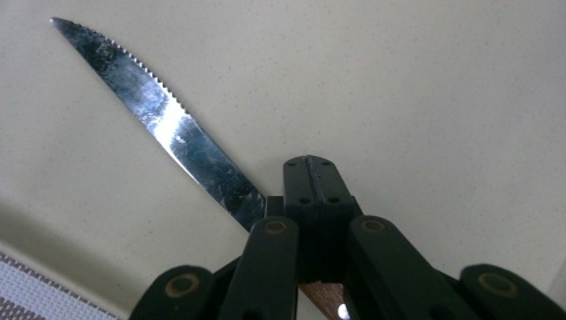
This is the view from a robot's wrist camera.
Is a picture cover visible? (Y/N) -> N
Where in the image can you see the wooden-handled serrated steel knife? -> (x=166, y=120)
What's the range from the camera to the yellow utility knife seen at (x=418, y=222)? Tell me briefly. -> I can't spot any yellow utility knife.
